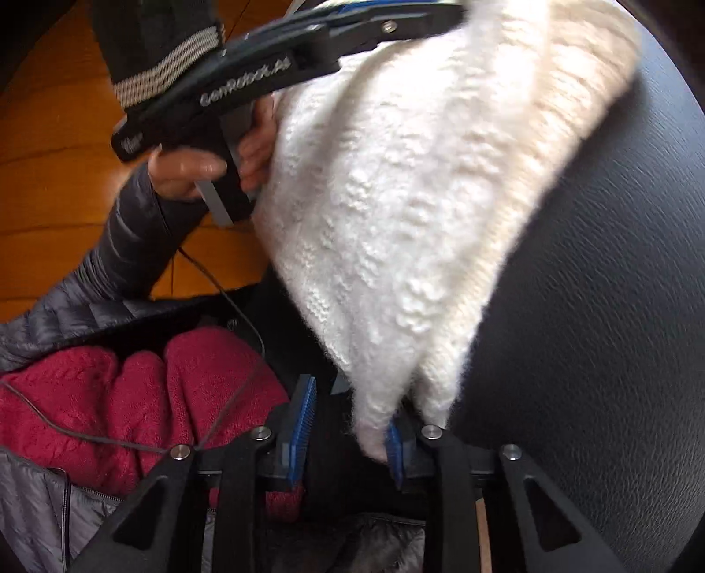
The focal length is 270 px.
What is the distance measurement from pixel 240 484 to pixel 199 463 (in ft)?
0.068

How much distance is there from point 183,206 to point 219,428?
0.194m

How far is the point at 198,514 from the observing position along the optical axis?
0.052 m

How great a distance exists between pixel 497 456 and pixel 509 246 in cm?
6.8

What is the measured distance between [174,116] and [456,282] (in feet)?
0.435

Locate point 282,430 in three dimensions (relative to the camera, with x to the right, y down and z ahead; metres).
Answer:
(-0.021, 0.041, 0.083)

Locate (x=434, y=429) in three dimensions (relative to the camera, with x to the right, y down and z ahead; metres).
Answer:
(0.030, 0.041, 0.083)

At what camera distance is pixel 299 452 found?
0.263ft

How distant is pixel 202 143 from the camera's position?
0.407ft

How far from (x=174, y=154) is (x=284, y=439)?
160 mm

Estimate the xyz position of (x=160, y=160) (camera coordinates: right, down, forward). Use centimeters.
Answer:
(-11.0, -8.6, 11.5)

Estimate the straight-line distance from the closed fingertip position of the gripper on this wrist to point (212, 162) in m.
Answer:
0.150

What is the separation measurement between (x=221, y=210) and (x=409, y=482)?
210 millimetres

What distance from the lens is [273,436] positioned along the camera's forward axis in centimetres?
8.0

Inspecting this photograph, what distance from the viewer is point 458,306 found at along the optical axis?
88 mm

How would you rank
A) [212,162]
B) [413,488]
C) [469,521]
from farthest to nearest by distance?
[212,162] → [413,488] → [469,521]

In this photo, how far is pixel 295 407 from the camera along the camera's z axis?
96mm

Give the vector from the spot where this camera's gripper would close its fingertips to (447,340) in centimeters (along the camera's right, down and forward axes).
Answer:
(3.4, -2.5, -3.8)

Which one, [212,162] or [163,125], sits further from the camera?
[212,162]

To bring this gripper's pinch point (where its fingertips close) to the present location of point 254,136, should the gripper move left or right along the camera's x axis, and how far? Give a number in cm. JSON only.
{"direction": "left", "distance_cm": 5.8}

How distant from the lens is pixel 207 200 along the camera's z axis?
17.6 cm

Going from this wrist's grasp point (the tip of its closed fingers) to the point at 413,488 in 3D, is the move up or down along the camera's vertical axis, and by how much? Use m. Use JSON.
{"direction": "down", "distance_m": 0.019}

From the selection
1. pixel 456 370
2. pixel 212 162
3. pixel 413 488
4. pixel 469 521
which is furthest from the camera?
pixel 212 162

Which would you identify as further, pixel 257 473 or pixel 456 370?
pixel 456 370

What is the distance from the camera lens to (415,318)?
93 millimetres

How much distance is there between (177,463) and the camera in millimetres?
60
